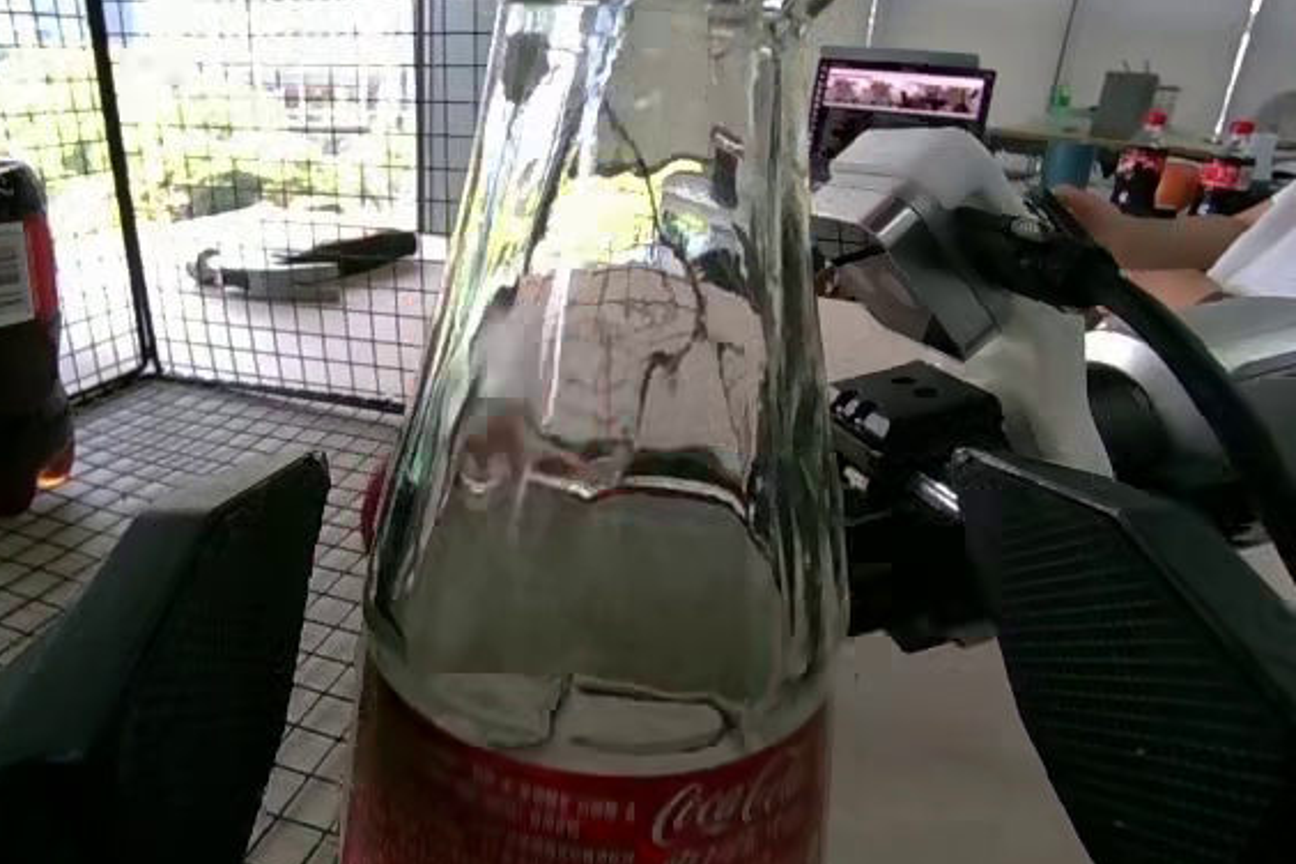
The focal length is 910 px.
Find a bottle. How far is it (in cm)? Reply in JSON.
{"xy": [518, 800], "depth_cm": 7.6}
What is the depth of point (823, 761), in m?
0.087
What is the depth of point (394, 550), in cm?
8.6
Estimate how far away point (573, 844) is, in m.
0.076
